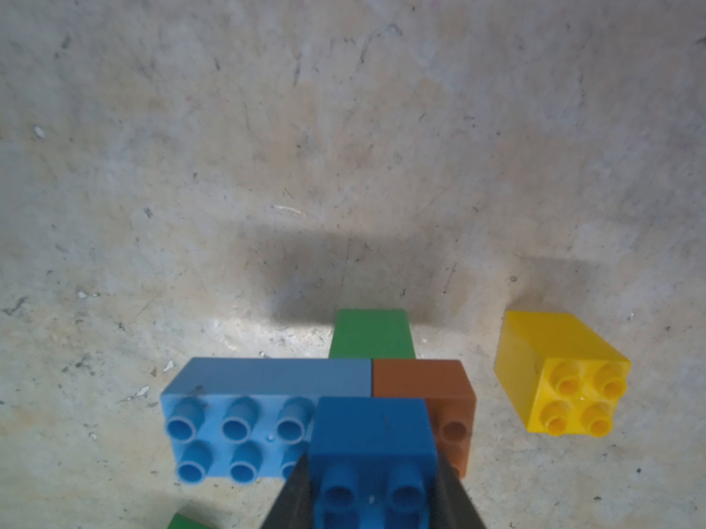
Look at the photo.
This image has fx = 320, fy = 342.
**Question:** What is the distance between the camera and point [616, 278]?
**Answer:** 5.3 in

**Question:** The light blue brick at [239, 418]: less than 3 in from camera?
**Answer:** no

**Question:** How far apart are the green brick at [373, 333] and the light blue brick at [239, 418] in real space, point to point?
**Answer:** 2.3 in

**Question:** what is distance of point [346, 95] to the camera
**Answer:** 4.8 in

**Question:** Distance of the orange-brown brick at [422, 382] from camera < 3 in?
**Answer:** no

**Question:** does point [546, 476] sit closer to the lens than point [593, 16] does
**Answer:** no

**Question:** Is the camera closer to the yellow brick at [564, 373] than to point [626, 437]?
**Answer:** yes

